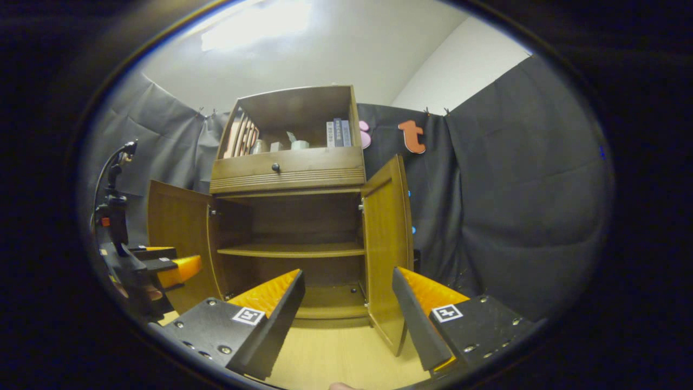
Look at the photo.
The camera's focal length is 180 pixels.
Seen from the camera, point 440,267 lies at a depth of 90.4 cm.
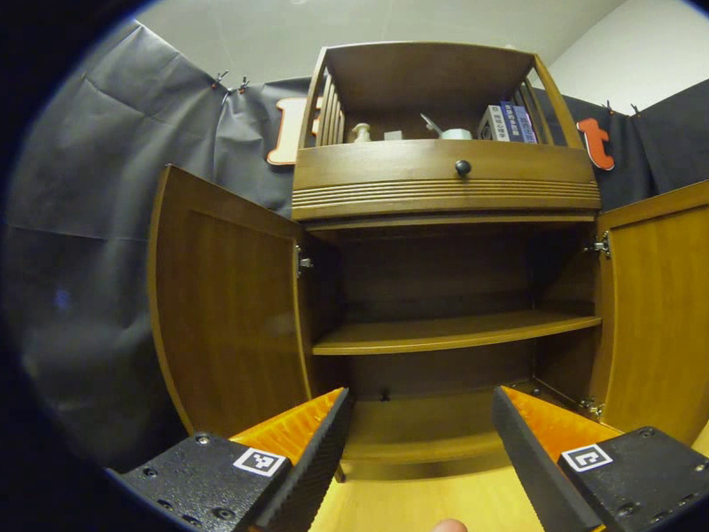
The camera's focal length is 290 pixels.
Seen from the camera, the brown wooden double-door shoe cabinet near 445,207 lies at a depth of 37.1 cm.
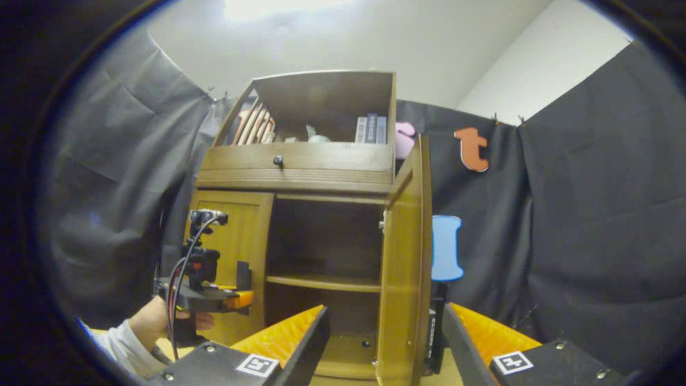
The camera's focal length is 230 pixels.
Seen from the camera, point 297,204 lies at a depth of 57.6 cm.
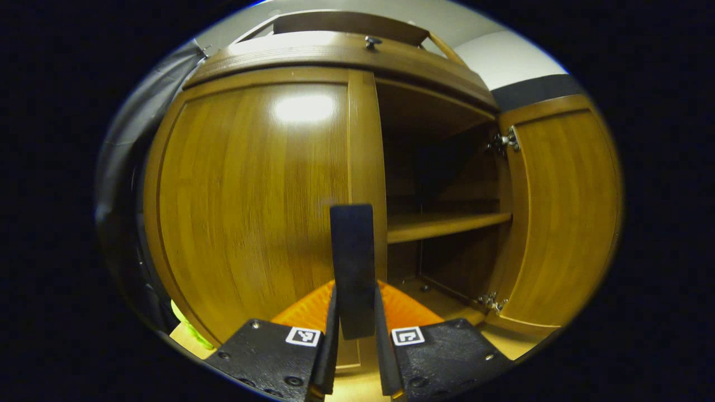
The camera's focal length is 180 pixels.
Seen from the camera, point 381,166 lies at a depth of 16.3 cm.
